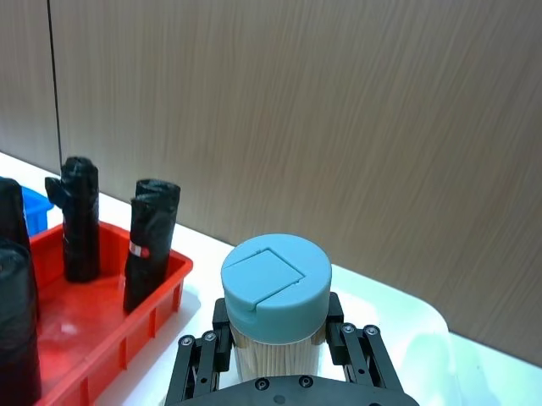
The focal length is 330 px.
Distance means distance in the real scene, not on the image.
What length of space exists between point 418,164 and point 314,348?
35.5 centimetres

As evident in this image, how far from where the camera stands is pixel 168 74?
50.6 centimetres

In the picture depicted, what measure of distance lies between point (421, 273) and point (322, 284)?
1.350 feet

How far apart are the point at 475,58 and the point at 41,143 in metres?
0.735

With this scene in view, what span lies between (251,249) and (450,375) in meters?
0.255

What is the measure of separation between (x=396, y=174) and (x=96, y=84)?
50.3cm

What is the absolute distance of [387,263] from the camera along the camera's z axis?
49.1 centimetres

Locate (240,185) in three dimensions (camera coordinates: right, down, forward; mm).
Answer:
(-47, -29, 532)

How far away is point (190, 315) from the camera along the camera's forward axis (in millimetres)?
422

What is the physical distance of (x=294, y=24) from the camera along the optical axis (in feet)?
1.378

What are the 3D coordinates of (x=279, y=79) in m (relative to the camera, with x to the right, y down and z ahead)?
(0.014, -0.168, 0.451)

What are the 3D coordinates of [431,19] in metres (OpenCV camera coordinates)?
(0.181, -0.206, 0.368)

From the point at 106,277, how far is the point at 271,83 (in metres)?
0.344

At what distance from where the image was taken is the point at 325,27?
0.409 m

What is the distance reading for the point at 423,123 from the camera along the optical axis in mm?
408

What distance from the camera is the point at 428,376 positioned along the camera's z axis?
32.1 centimetres

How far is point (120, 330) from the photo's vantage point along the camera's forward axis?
30.0 cm

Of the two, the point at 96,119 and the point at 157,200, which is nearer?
the point at 157,200

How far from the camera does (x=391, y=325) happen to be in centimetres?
36.9

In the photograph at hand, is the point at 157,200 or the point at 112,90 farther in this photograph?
the point at 112,90

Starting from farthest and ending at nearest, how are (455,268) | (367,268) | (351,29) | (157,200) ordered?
(367,268) > (455,268) > (351,29) > (157,200)

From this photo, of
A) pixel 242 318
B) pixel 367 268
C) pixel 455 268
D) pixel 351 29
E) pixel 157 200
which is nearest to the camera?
pixel 242 318

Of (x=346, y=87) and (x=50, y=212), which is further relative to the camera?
(x=50, y=212)
